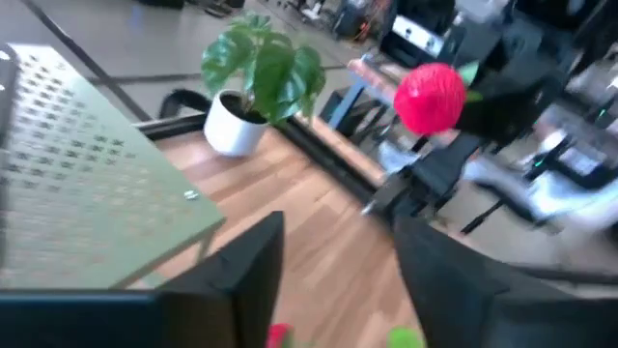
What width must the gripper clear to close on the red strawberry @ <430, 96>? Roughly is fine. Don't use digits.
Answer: Three centimetres.
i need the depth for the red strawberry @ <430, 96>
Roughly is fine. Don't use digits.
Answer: Thirteen centimetres.
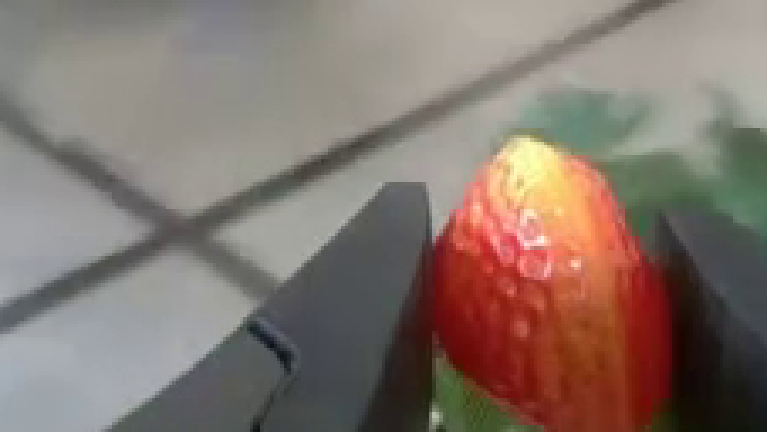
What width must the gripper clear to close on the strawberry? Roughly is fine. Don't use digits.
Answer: Two centimetres.
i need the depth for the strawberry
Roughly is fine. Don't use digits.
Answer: Nine centimetres.
